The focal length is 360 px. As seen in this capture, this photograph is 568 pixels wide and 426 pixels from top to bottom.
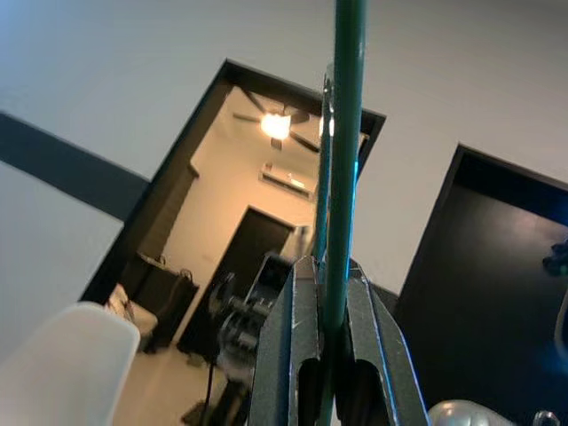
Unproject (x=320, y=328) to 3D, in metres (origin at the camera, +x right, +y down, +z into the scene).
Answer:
(0.008, 0.024, 0.075)

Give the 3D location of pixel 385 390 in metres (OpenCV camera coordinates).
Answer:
(0.018, 0.032, 0.064)

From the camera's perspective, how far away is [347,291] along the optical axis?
80 mm

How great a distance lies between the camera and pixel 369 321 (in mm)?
74

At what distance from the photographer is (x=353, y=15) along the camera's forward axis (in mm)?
61

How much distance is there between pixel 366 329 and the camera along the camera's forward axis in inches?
2.85

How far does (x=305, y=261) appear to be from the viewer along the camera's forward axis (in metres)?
0.092

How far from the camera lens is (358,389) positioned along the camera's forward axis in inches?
2.64

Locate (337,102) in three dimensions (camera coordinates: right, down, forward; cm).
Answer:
(1.0, -2.0, 6.4)

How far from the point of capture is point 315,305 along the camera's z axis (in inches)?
3.08

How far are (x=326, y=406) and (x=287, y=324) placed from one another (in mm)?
19

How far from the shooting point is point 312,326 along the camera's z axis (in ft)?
0.242

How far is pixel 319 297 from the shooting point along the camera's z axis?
0.079 m
